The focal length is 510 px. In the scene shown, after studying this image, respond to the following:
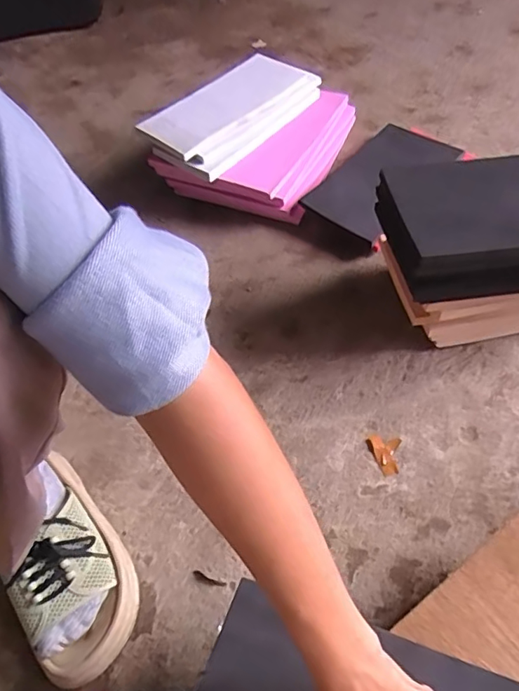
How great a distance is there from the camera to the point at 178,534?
1.802 ft

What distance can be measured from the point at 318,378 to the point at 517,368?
0.245 m

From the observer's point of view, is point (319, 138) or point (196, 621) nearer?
point (196, 621)

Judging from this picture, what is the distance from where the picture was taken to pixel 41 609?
0.461 meters

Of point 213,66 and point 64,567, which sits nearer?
point 64,567

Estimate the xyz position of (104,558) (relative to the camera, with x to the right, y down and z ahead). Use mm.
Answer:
(-152, 210, 505)

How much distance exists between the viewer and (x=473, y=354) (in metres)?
0.648

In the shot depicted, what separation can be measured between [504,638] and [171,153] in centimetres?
72.9

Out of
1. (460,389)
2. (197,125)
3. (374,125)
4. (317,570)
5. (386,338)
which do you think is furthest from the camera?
(374,125)

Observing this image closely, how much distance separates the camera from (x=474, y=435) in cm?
58.6

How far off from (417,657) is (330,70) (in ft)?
3.622

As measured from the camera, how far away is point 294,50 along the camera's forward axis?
1178 millimetres

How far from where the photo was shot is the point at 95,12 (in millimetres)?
1340

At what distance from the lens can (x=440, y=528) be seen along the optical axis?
0.528 m

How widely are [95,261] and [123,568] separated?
391mm

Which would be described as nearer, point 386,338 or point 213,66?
point 386,338

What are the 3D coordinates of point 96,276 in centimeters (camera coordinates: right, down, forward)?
(-7.1, -3.0, 22.5)

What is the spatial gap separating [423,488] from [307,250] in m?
0.391

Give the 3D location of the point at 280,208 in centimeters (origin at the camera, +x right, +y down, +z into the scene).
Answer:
(3.3, -21.3, 79.9)

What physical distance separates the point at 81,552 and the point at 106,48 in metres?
1.203

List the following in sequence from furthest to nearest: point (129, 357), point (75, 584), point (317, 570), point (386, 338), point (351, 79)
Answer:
point (351, 79) → point (386, 338) → point (75, 584) → point (317, 570) → point (129, 357)

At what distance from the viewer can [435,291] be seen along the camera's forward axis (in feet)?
1.829

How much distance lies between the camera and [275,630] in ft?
1.350
